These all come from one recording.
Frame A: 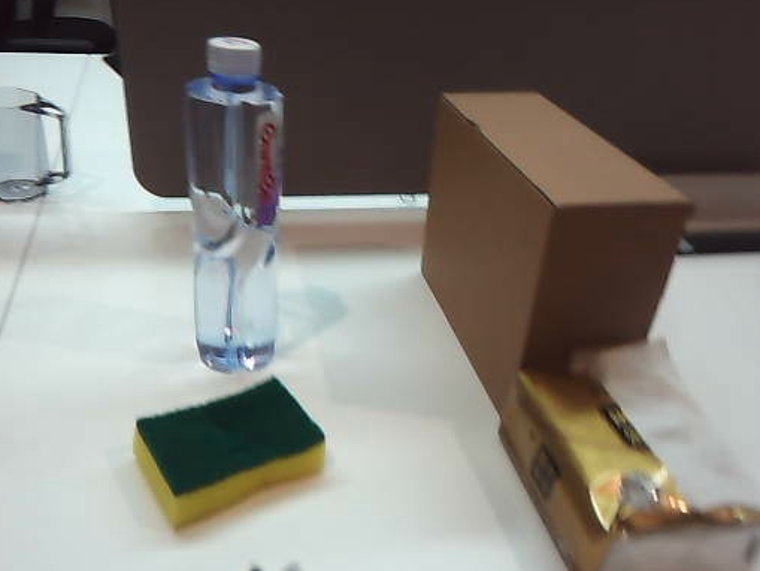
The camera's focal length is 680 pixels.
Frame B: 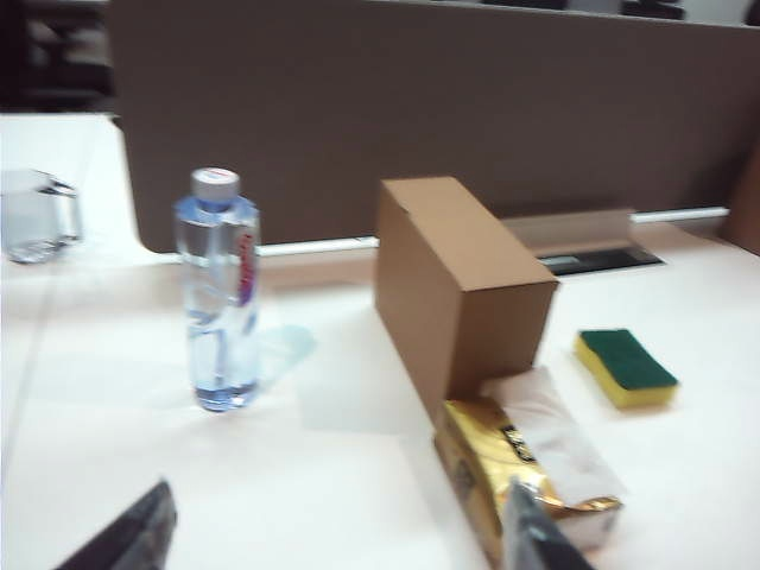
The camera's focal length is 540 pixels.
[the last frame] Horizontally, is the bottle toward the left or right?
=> left
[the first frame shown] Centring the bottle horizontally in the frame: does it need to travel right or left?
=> right
